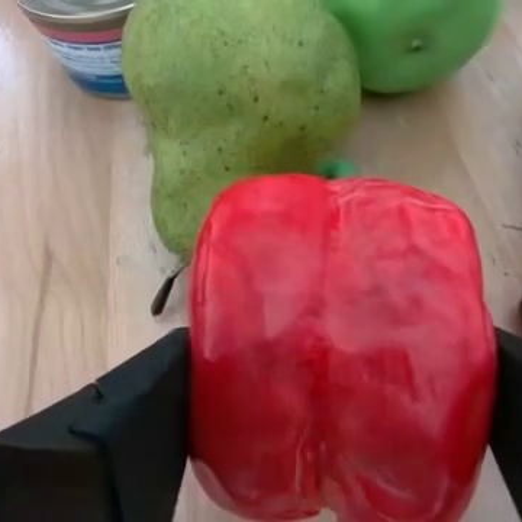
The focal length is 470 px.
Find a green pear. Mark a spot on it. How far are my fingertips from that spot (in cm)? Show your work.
Where the fingertips would meet: at (330, 341), depth ≈ 10.9 cm
Green pear: at (241, 87), depth ≈ 13.3 cm
Ahead = object depth - fingertip depth = 13.3 - 10.9 = 2.4 cm
Right of the fingertips ≈ -2.3 cm
Down from the fingertips ≈ -6.8 cm
Total distance = sqrt(ahead^2 + right^2 + down^2) = sqrt(2.4^2 + (-2.3)^2 + (-6.8)^2) = 7.6 cm
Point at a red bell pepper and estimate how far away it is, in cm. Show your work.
Position in the image: (338, 341)
Edge pixels: (192, 348), (495, 348)
Size in pixels = 495 - 192 = 303 px
Real size ≈ 5.7 cm
Depth = focal length * real size / size in pixels = 470 * 5.7 / 303 = 8.8 cm
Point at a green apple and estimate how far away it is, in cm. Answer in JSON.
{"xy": [409, 35], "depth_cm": 15.8}
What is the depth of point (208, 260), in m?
0.093
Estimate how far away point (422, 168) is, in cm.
18.3
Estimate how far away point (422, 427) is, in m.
0.083
